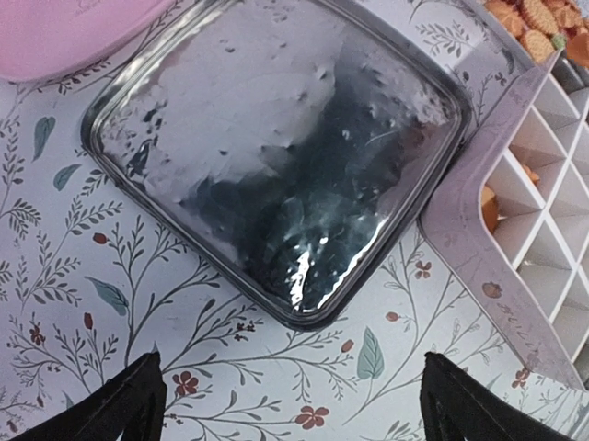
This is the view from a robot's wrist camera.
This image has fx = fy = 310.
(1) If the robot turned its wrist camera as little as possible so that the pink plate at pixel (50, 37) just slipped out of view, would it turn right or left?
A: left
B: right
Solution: B
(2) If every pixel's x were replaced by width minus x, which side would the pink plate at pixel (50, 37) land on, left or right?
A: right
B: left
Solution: A
